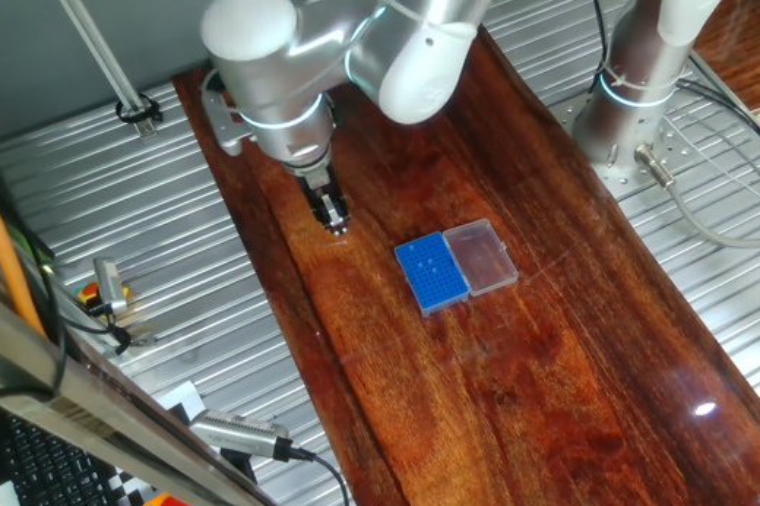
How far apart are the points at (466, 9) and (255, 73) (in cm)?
22.2
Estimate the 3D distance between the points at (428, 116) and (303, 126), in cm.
15.5
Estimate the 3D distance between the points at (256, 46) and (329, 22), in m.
0.079
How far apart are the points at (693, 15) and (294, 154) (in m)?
0.565
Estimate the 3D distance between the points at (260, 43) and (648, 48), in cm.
57.6
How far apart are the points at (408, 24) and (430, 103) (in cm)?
8.5
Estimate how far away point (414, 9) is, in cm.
65.4
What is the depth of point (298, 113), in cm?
75.4
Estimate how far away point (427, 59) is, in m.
0.666
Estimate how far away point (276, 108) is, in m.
0.732
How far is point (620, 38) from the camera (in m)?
1.007
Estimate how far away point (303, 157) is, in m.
0.820
